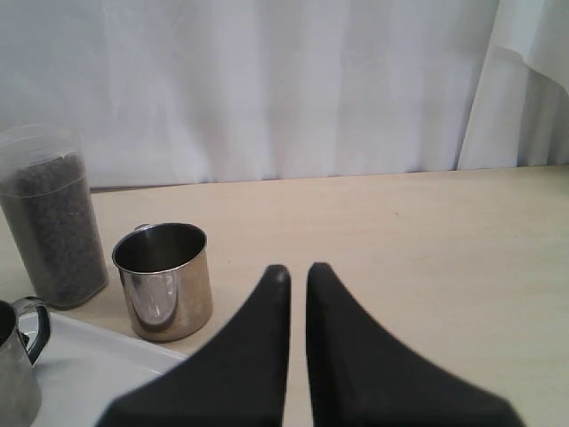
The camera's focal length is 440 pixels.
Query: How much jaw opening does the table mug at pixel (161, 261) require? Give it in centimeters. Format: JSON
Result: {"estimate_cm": 7.5}
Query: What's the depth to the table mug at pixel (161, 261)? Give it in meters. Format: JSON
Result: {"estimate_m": 0.442}
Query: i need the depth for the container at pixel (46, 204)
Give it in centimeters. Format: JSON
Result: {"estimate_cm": 39.5}
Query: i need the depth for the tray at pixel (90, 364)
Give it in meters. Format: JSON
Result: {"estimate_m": 0.382}
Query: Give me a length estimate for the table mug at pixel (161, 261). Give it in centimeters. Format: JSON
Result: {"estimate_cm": 11.0}
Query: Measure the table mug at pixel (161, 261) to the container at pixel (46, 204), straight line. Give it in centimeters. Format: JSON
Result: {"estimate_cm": 11.6}
